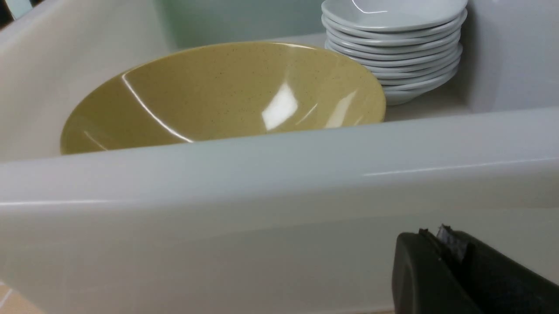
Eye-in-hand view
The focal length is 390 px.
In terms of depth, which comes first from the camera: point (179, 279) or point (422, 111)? point (179, 279)
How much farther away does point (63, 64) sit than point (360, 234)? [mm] 135
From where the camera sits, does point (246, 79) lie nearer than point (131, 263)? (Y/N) N
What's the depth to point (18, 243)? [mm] 144
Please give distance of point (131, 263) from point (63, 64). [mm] 195
